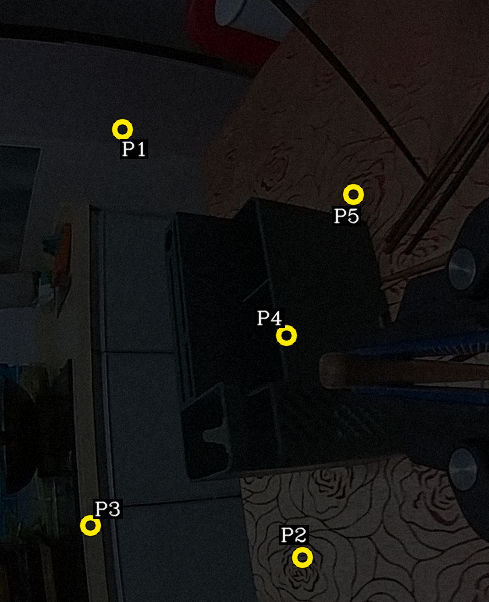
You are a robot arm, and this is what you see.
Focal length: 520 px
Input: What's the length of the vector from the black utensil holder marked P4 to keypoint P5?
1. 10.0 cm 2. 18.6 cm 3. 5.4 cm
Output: 2
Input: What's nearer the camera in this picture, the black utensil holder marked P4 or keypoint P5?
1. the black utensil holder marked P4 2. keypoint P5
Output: 1
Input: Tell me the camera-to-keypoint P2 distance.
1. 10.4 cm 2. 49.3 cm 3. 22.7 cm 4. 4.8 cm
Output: 2
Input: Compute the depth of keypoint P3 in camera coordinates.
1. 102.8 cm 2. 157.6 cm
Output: 1
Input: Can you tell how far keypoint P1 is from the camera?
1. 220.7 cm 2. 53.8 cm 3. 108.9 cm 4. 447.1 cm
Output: 3
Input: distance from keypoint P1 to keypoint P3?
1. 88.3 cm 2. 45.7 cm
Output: 1
